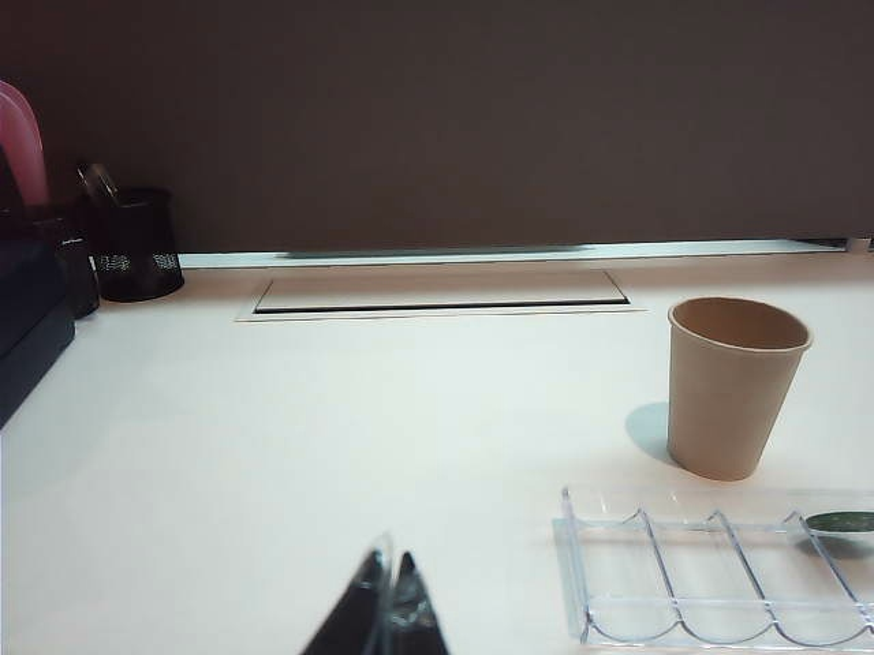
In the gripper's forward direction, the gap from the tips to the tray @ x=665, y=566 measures 15.1 centimetres.
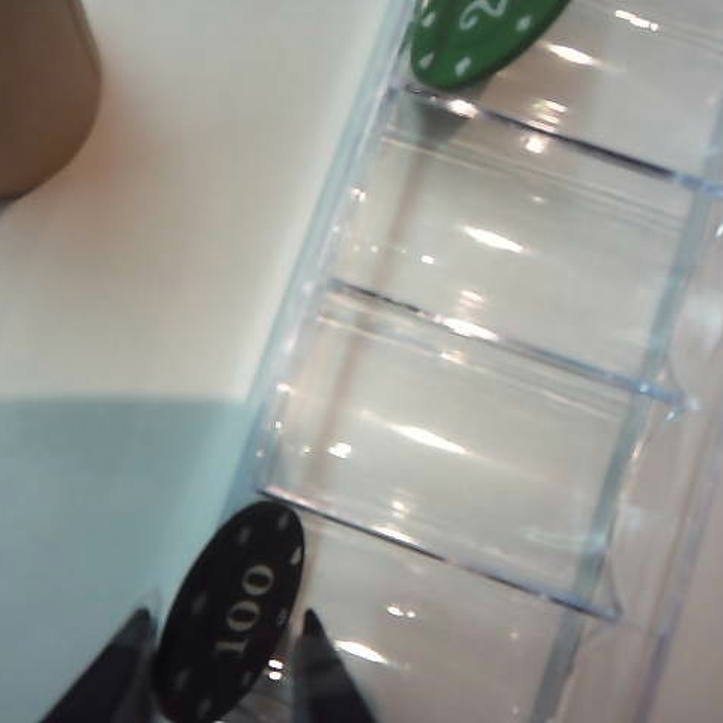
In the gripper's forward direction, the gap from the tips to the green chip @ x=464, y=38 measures 7.6 centimetres.
